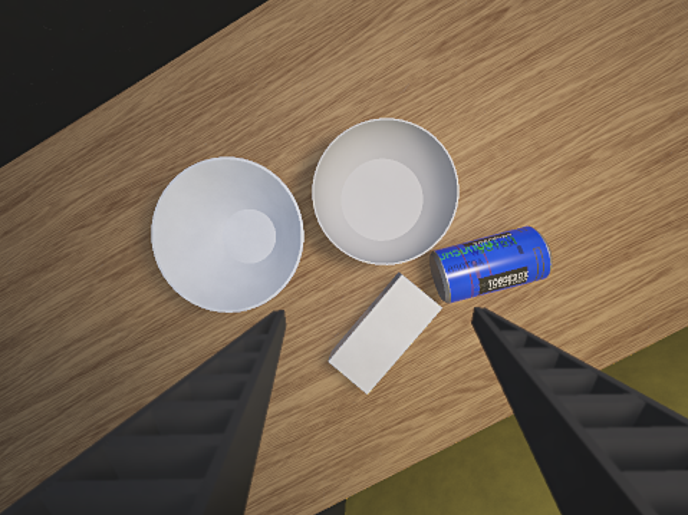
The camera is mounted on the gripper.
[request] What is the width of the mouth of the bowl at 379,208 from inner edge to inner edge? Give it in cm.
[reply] 15.6
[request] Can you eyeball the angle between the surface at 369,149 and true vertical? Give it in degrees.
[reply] 33
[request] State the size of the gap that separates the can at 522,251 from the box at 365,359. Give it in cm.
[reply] 0.7
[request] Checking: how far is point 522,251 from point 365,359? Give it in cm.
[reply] 21.9
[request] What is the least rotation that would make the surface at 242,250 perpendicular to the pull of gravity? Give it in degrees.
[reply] 0
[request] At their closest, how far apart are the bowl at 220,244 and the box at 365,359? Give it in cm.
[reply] 10.4
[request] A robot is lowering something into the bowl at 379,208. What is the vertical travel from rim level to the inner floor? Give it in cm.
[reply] 6.4
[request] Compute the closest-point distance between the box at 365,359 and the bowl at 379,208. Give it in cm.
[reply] 2.2
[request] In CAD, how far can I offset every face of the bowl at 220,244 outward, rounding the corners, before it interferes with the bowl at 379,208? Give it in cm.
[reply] 1.6
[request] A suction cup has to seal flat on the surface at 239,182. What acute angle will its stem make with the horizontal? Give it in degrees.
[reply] 35
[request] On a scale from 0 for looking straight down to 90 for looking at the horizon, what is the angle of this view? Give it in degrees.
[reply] 5
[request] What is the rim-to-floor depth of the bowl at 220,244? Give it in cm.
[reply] 6.8
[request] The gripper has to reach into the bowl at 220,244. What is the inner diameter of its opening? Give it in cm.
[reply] 16.8
